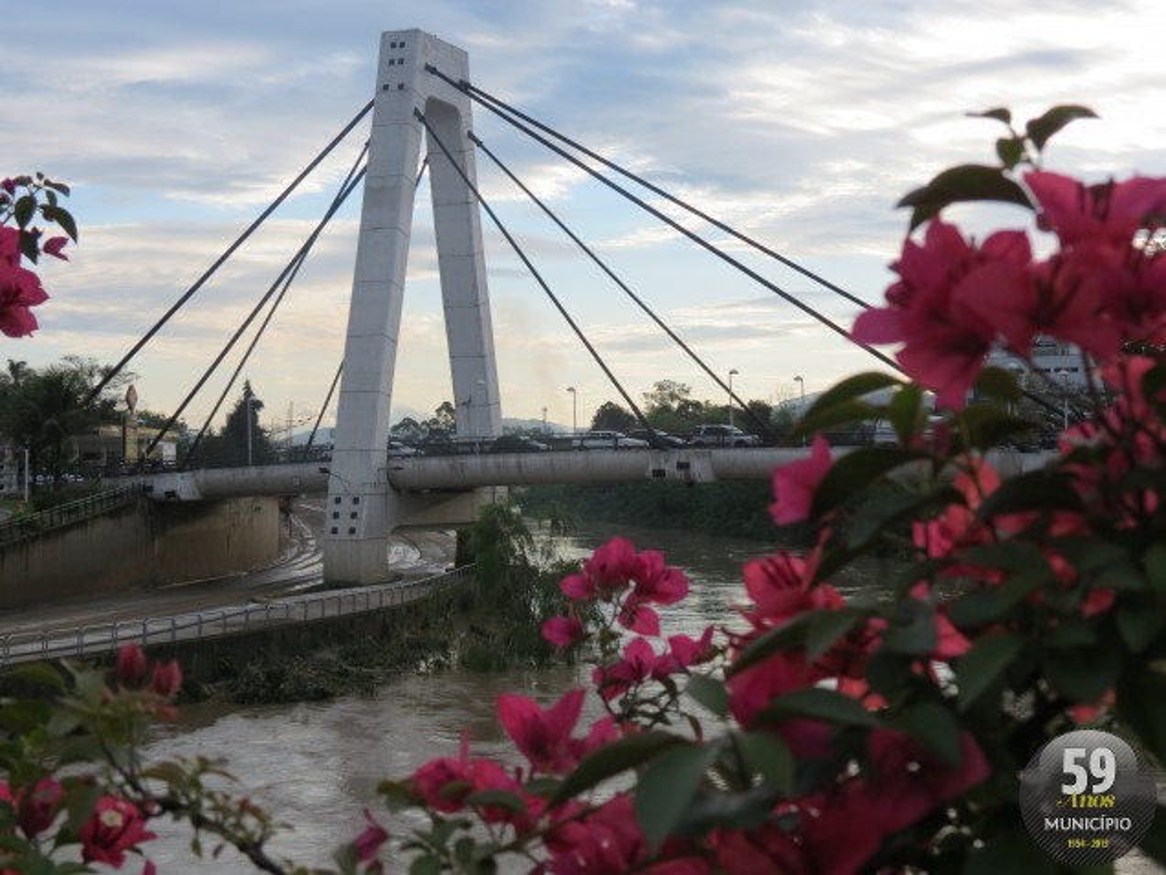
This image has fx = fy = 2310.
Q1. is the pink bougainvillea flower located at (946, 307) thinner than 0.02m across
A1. No

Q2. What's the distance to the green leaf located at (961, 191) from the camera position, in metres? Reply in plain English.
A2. 0.775m, roughly.

